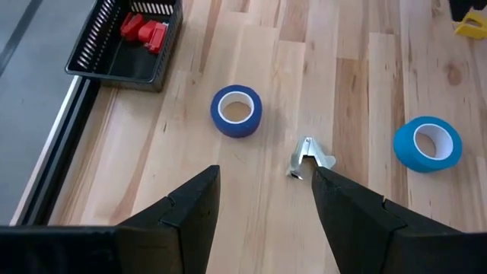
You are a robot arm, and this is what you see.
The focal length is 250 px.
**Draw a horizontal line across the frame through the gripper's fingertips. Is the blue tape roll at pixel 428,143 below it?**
No

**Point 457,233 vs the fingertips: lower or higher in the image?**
Lower

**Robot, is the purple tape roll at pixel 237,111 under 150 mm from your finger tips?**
No

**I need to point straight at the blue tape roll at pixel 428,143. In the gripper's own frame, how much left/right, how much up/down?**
212 mm right / 50 mm down

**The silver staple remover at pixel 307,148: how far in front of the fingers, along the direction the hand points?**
Approximately 168 mm

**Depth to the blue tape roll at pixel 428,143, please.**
Approximately 297 mm

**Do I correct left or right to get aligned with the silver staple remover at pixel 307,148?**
Right

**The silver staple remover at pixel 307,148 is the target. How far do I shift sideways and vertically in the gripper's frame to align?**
60 mm right / 51 mm down

